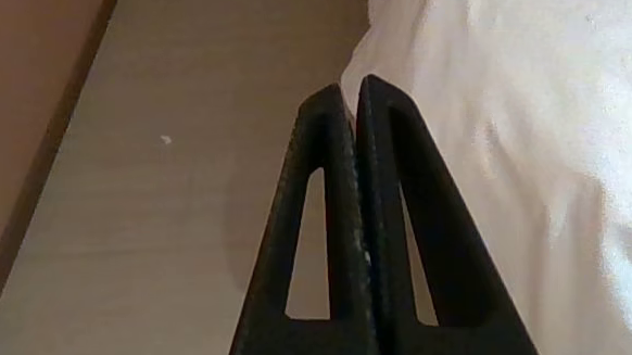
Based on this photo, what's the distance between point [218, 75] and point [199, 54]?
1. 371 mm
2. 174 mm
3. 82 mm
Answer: 3
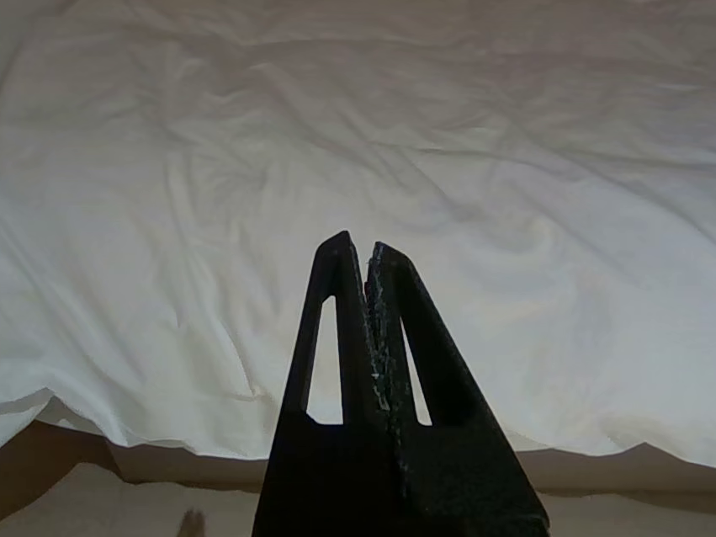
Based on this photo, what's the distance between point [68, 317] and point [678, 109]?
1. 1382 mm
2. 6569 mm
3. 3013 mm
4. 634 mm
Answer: 4
